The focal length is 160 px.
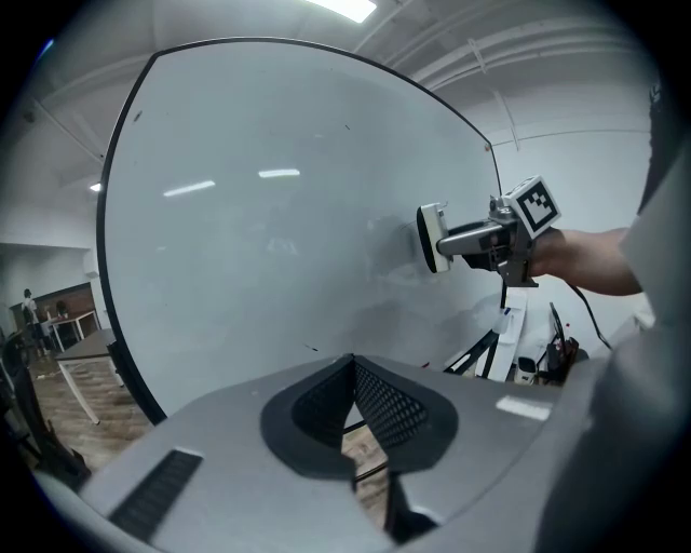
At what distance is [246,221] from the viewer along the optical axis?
7.70 inches

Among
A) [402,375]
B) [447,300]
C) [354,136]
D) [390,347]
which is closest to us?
[402,375]

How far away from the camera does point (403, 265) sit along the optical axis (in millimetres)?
315

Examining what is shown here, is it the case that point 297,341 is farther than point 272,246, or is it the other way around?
point 297,341

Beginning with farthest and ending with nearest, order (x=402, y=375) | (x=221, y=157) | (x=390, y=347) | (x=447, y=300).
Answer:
(x=447, y=300)
(x=390, y=347)
(x=221, y=157)
(x=402, y=375)

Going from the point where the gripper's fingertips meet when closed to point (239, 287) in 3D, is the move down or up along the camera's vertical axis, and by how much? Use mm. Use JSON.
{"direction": "up", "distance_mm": 35}

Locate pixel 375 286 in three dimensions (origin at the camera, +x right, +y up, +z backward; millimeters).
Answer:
(50, -22, -292)

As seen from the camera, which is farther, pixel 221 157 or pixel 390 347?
pixel 390 347

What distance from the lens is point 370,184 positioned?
0.875ft

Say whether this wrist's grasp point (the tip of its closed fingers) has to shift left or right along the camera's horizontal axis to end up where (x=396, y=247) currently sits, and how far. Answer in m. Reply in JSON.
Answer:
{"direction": "right", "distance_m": 0.086}

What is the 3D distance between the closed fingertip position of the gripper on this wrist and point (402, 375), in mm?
41

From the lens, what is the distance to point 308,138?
212mm

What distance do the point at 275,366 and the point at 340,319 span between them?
0.437 ft

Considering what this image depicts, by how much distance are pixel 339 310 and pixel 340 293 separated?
30 millimetres

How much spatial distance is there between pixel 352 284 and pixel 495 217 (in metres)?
0.264

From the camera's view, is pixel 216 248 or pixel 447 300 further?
pixel 447 300

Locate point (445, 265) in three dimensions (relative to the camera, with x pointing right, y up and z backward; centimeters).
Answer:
(15.7, 1.5, -24.0)

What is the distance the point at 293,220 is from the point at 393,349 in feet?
1.040

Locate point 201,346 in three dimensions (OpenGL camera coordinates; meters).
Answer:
(-0.214, -0.105, -0.180)

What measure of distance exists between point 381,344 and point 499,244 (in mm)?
270

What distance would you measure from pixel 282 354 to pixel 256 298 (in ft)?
0.327

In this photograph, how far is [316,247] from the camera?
241mm

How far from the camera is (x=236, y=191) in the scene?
0.184m

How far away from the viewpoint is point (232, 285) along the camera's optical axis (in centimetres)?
19.7

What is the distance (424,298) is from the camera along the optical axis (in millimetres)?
354

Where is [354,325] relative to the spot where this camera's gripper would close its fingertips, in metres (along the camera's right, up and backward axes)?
(0.005, -0.038, -0.173)

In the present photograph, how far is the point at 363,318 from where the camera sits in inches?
11.38
